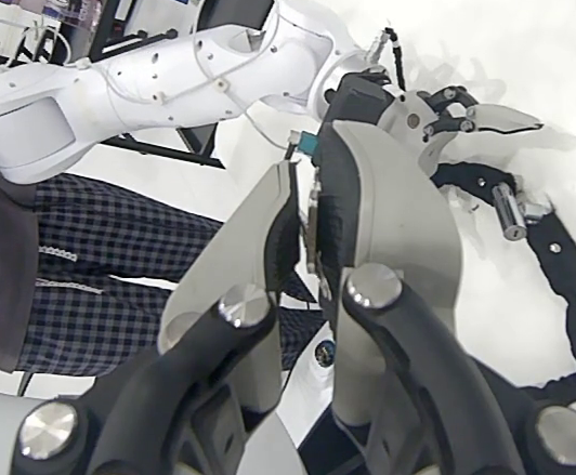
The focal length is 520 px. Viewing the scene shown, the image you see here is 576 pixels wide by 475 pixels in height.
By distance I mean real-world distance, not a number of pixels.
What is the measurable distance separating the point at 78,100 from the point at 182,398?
50.4 cm

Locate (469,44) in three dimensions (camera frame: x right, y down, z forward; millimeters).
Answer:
(179, -190, 482)

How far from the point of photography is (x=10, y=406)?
469 millimetres

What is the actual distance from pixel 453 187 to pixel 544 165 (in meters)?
0.091

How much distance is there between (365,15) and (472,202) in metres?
0.287

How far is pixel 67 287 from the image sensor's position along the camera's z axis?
0.863 metres

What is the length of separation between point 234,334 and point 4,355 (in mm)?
852

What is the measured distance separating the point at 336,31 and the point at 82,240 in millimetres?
616

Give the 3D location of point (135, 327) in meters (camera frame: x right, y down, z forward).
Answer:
(-0.251, 0.146, 0.895)

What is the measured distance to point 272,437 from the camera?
0.591 meters

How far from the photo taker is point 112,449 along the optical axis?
0.237 ft

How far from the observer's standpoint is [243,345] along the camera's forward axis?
0.089m

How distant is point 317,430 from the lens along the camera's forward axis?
0.628 meters

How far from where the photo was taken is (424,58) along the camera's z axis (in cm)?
52.4

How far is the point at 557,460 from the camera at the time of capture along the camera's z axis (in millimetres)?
70

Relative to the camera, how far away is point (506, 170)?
444 millimetres

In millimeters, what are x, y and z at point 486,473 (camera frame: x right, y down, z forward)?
(24, 29, 65)
